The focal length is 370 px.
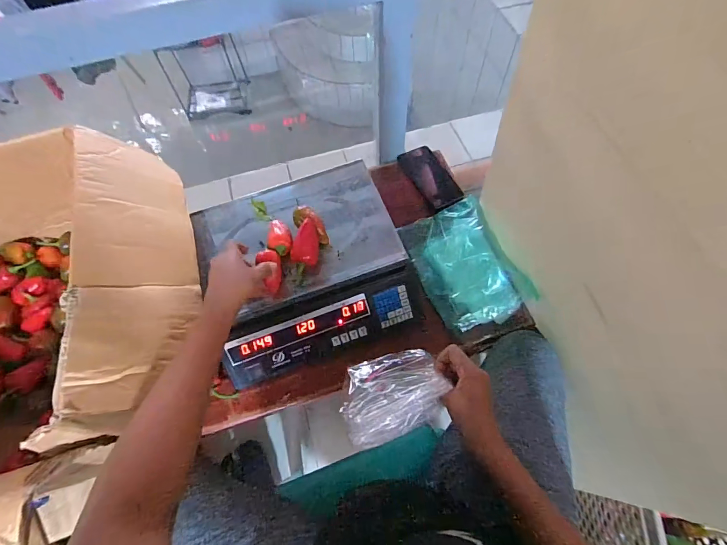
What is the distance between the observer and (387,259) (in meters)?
0.595

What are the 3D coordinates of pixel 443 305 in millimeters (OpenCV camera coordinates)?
(140, 57, 638)

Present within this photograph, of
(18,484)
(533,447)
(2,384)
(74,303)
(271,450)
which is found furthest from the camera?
(271,450)

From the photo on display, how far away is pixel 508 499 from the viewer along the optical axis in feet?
1.312

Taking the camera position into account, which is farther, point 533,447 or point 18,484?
point 533,447

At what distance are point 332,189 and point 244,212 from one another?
6.36 inches

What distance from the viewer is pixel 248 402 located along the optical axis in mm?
612

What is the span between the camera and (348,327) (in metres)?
0.615

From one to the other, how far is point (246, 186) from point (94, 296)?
0.886 meters

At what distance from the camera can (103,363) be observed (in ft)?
1.321

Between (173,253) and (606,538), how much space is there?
0.889m

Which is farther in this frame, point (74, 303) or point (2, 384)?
point (2, 384)

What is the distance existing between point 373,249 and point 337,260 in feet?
0.206

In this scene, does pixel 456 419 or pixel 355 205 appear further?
pixel 355 205

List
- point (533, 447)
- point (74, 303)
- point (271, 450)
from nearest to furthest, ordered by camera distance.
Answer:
point (74, 303) < point (533, 447) < point (271, 450)

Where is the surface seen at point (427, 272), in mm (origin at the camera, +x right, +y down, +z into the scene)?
(119, 0, 686)

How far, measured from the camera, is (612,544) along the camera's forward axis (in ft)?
2.107

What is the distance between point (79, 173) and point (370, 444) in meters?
0.528

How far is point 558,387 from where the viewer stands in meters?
0.541

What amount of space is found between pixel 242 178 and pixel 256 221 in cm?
68.8

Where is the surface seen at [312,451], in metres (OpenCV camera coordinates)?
(-0.132, 0.464, 0.946)

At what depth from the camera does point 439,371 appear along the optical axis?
49.1cm
